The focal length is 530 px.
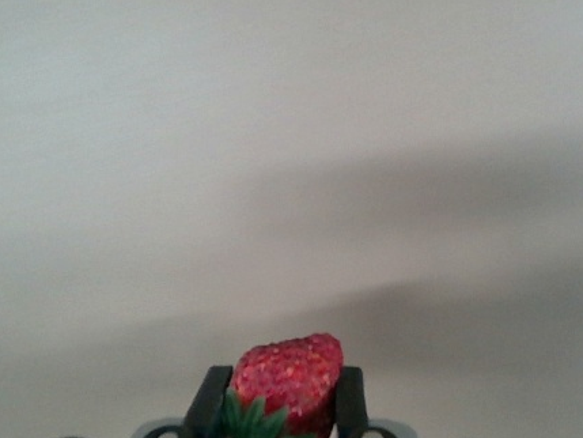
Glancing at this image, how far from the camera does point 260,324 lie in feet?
0.778

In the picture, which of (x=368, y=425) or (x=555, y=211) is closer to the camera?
(x=368, y=425)

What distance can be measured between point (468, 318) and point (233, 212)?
4.49 inches

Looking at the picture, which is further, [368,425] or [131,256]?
[131,256]

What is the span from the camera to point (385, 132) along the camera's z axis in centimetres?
21.9

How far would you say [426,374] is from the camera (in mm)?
237

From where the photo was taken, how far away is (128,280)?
0.237 m

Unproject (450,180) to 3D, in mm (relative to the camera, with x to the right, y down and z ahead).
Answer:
(68, -16, 221)

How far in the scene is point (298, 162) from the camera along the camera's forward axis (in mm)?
223

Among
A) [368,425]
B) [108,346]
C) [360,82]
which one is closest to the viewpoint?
[368,425]

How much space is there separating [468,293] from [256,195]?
103 millimetres

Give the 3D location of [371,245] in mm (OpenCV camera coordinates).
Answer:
(35, 11, 228)

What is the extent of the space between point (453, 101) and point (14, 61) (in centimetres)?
18.4

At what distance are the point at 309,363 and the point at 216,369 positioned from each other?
0.036 m

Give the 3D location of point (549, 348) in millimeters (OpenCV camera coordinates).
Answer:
(118, 59, 233)

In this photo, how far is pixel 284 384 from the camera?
0.425ft

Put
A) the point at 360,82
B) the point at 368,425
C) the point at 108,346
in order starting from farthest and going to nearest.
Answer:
1. the point at 108,346
2. the point at 360,82
3. the point at 368,425

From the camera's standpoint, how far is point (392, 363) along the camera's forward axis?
0.777 ft

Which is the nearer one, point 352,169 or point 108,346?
point 352,169

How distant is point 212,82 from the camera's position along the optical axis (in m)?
0.220

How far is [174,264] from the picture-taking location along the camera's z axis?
9.24 inches

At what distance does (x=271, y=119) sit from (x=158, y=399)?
0.452 feet

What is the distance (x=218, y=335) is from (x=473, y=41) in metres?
0.167
